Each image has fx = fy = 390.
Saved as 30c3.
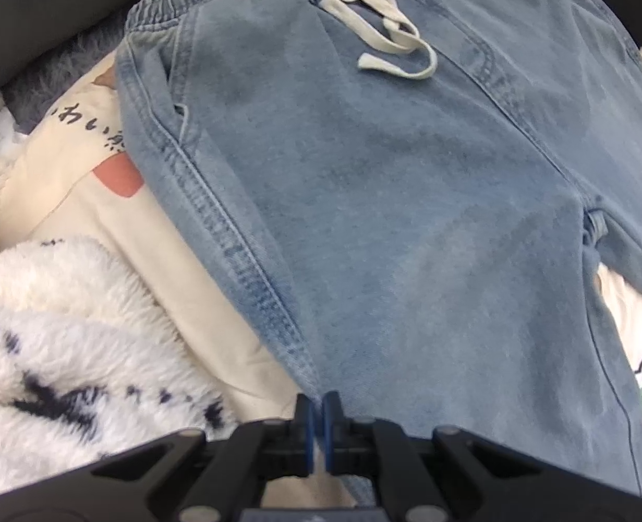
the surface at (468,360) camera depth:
21.5 cm
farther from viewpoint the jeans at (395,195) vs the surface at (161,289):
the jeans at (395,195)
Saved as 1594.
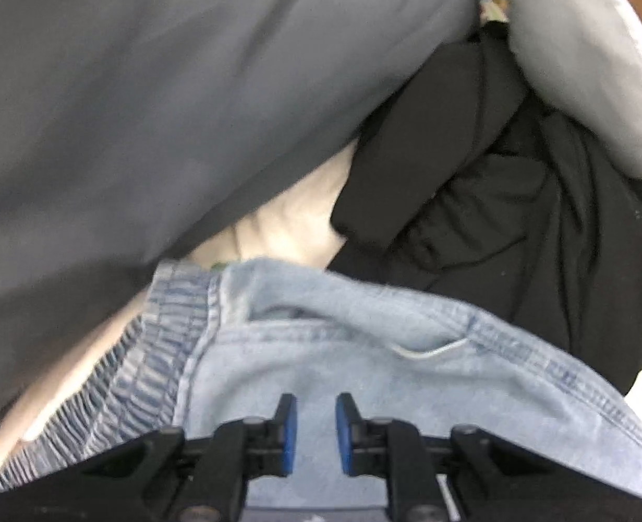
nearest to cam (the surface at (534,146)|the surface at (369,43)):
the surface at (369,43)
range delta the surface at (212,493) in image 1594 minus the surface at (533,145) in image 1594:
-13.9 cm
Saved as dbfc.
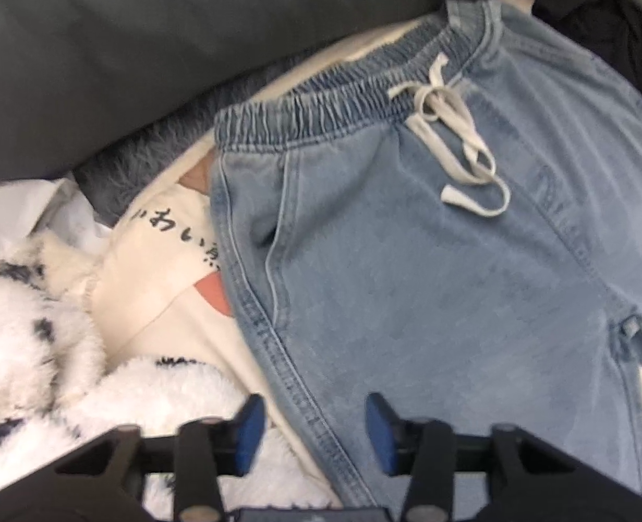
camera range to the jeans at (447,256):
28.2 cm
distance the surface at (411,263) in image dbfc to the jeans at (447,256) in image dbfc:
2.9 cm
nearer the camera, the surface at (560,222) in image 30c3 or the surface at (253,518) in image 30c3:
the surface at (253,518) in image 30c3
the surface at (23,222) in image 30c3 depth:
20.2 cm
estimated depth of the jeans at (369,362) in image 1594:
18.5 cm
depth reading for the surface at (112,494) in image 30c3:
5.5 cm
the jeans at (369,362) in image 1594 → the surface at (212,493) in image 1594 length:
13.3 cm
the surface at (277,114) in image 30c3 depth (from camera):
23.2 cm
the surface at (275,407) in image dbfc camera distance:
23.7 cm
